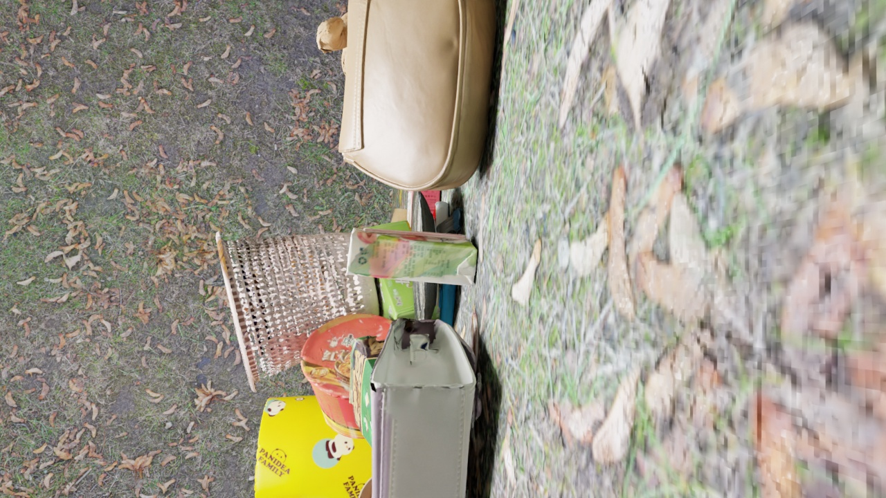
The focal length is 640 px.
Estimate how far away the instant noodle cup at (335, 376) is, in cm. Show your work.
Edges: (368, 313), (337, 432)
Actual size across the line of sight ≈ 15.9 cm
Apparent size = sqrt((368 - 337)^2 + (432 - 313)^2) = 123 px
Depth = focal length * actual size / apparent size = 640 * 15.9 / 123 = 82.7 cm
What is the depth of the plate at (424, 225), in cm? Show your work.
Edges: (421, 192), (423, 320)
Actual size across the line of sight ≈ 15.4 cm
Apparent size = sqrt((423 - 421)^2 + (320 - 192)^2) = 128 px
Depth = focal length * actual size / apparent size = 640 * 15.4 / 128 = 77.0 cm
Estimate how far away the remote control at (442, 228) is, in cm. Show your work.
Edges: (441, 201), (441, 307)
Actual size across the line of sight ≈ 13.9 cm
Apparent size = 307 - 201 = 106 px
Depth = focal length * actual size / apparent size = 640 * 13.9 / 106 = 83.9 cm
